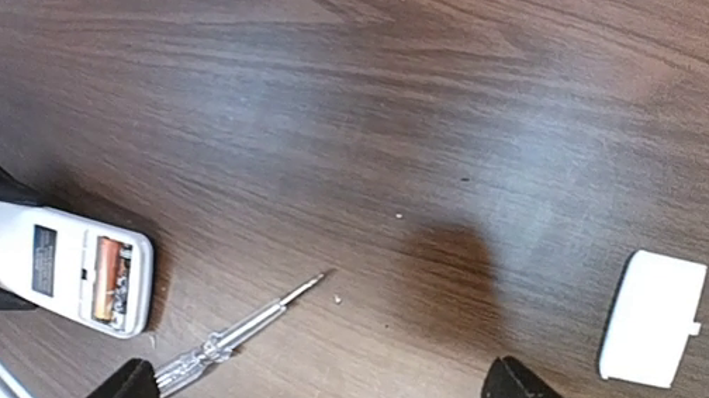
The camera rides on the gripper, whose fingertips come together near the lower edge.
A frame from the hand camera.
Say how far the tool tip is from the small white cover at (653,317). (in centimetres) Answer in a sentence. The gap from the gripper tips to the small white cover at (653,317) is around 13.2 cm.
